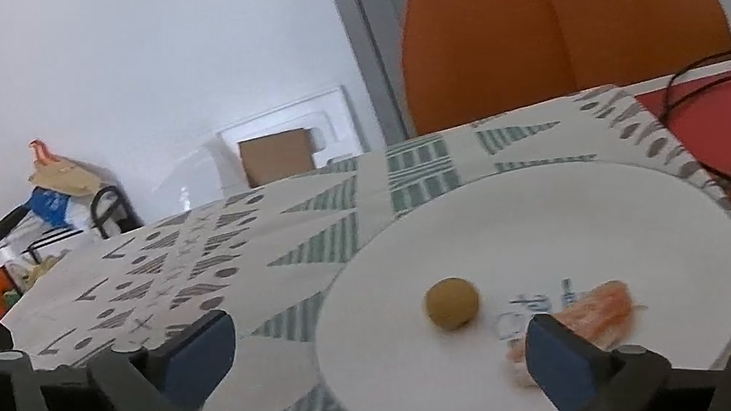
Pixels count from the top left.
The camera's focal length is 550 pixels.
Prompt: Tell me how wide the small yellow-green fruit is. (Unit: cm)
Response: 2.6

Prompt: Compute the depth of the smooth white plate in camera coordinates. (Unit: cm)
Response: 30.3

